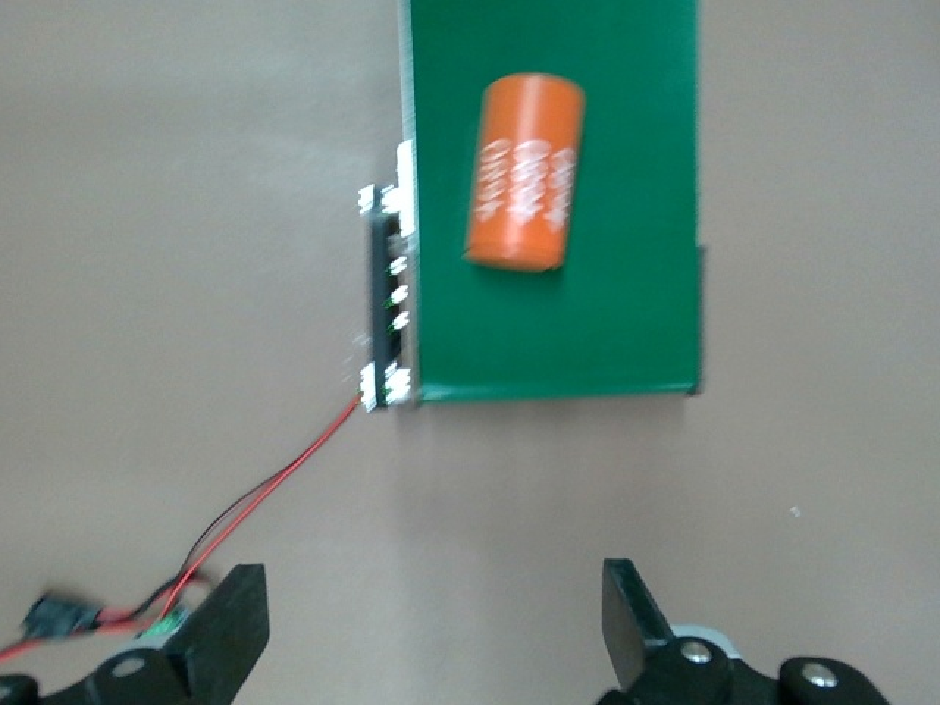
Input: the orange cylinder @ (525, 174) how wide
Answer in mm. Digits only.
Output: 49
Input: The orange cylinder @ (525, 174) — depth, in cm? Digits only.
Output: 27
